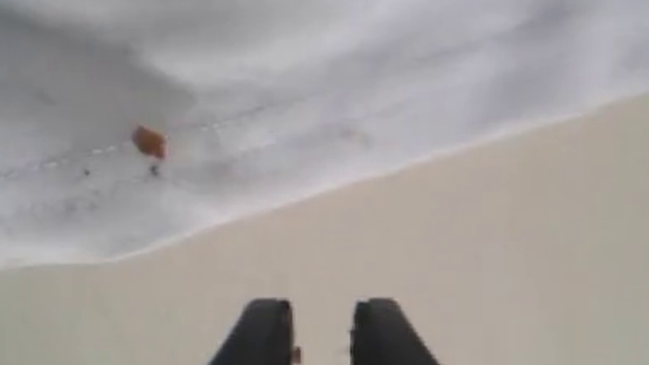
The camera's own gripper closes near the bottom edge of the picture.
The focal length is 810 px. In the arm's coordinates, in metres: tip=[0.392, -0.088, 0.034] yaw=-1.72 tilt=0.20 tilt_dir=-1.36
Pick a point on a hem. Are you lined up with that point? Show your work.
Hem: at (288, 172)
Spot straight below the gripper: (268, 209)
Gap right in the image ≈ 0.004 m
Gap up in the image ≈ 0.009 m
Image right, in the arm's axes = (cos(yaw), sin(yaw)) = (cos(-1.72), sin(-1.72)) = (-0.149, -0.989)
Image up, in the arm's axes = (-sin(yaw), cos(yaw)) = (0.989, -0.149)
Move = gap right × image right + gap up × image up = 0.004 × (-0.149, -0.989) + 0.009 × (0.989, -0.149) = (0.008, -0.005) m
New position = tip + move = (0.392, -0.088) + (0.008, -0.005) = (0.400, -0.093) m
Distance to move = √(0.008² + (-0.005)²) = 0.009 m
Lined up (within 0.02 m)? 0.009 < 0.02, so yes
